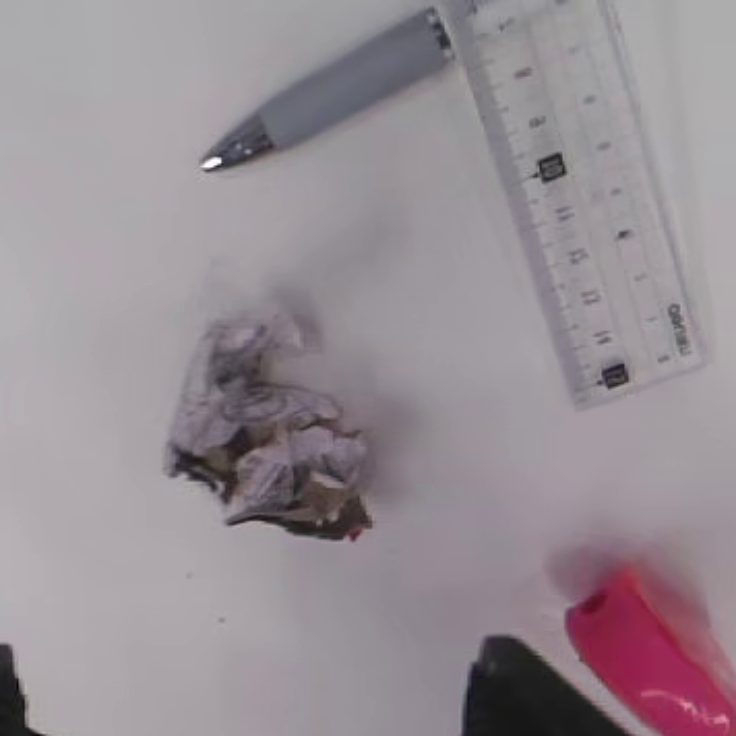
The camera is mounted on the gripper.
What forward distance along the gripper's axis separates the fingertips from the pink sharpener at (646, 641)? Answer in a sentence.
For the fingertips to be even with the pink sharpener at (646, 641), the arm must advance 7.9 cm.
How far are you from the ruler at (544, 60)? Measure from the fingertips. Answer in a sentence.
Measured from the fingertips, the ruler at (544, 60) is 15.0 cm away.
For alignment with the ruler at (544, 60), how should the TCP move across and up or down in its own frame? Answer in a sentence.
The alignment correction needed for the ruler at (544, 60) in the tool frame is 6.5 cm right and 6.1 cm up.
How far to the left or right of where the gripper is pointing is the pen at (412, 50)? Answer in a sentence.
Seen from the wrist camera, the pen at (412, 50) is offset from the fingertips by 3.8 cm right.
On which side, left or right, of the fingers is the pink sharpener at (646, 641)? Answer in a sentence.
To bring the tool in line with the pink sharpener at (646, 641), nudge it right.
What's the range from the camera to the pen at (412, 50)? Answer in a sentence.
From where the picture was taken, the pen at (412, 50) is about 20.6 cm away.
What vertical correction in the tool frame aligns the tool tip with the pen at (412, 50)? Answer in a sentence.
Seen from the wrist camera, the pen at (412, 50) sits off the gripper axis vertically, at 6.3 cm up.
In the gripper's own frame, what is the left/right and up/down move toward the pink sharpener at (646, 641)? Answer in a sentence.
Aligning the claw with the pink sharpener at (646, 641) in the gripper frame takes 8.8 cm right and 5.2 cm down.
